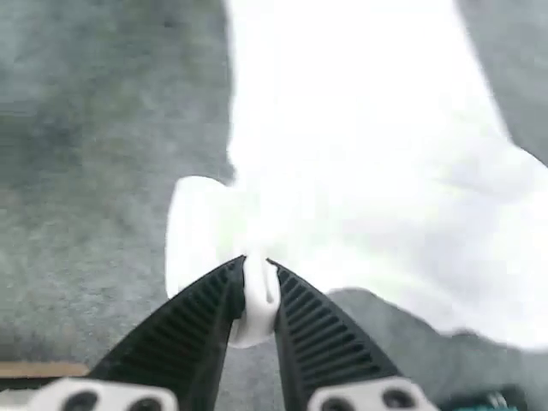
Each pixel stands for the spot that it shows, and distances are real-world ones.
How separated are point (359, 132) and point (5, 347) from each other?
0.873 feet

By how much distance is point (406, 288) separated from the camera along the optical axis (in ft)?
0.876

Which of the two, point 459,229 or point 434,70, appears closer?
point 434,70

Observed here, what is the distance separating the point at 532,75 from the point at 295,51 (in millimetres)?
141

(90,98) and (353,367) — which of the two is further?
(90,98)

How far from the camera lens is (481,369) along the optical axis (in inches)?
11.62

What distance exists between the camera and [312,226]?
0.757 ft

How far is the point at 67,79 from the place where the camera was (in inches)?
8.09

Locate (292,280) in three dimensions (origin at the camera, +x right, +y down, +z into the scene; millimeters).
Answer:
(3, 23, 121)

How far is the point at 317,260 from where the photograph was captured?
0.788ft

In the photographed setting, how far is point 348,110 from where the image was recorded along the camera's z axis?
224 millimetres

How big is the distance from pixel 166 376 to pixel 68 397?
0.062ft

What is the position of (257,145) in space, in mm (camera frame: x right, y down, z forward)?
(-15, -35, 226)

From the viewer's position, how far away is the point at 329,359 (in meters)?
0.089

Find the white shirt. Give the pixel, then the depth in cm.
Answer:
(342, 128), 22.7 cm

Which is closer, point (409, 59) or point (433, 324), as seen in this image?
point (409, 59)

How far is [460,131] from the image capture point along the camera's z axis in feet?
0.770

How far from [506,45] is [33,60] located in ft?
0.848
